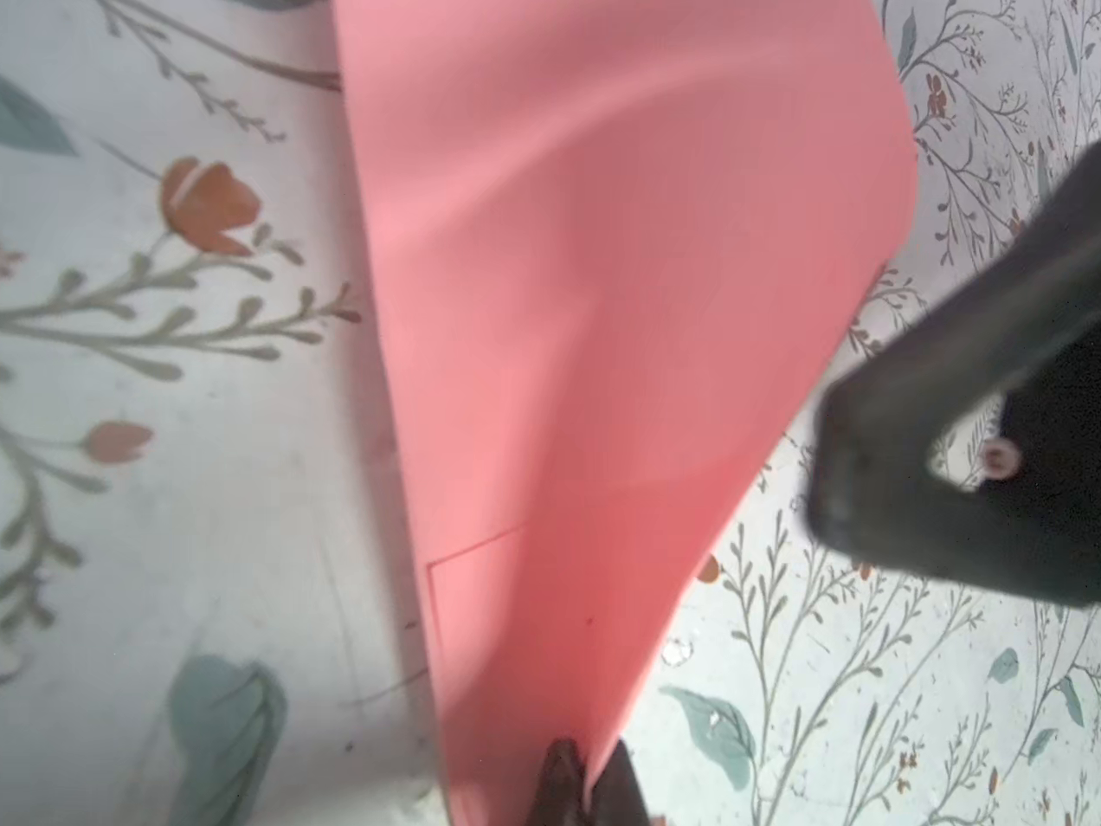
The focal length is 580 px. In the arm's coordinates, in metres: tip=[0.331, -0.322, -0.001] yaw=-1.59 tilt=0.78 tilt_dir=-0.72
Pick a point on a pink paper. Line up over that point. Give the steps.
Pink paper: at (550, 262)
Going straight down, the gripper lands at: (563, 760)
Error right in the picture ≈ -0.005 m
Error up in the picture ≈ 0.080 m
Picture right, in the arm's axes = (cos(yaw), sin(yaw)) = (cos(-1.59), sin(-1.59)) = (-0.019, -1.000)
Picture up, in the arm's axes = (-sin(yaw), cos(yaw)) = (1.000, -0.019)
Move = error right × picture right + error up × picture up = -0.005 × (-0.019, -1.000) + 0.080 × (1.000, -0.019) = (0.080, 0.003) m
Goal = tip + move = (0.331, -0.322) + (0.080, 0.003) = (0.411, -0.319) m
Distance to move = √(0.080² + 0.003²) = 0.080 m
Lined up before moving (within 0.02 m)? 0.080 ≥ 0.02, so no
